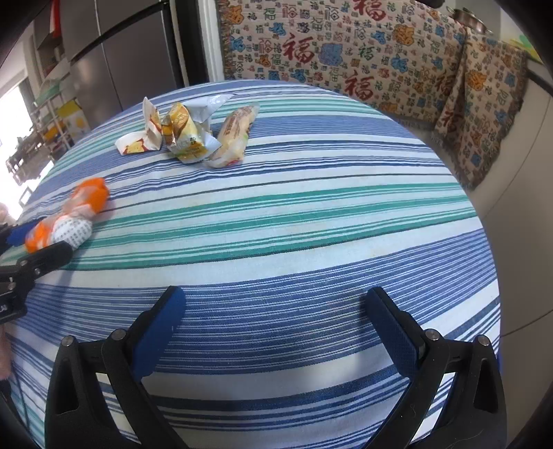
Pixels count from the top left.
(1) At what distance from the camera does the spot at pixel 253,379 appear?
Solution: Approx. 84 mm.
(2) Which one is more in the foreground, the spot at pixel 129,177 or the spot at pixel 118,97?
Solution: The spot at pixel 129,177.
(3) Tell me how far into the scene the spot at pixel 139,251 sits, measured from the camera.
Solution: Approx. 126 mm.
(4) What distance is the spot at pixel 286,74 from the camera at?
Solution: Approx. 675 mm.
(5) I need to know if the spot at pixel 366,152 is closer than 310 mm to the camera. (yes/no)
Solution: Yes.
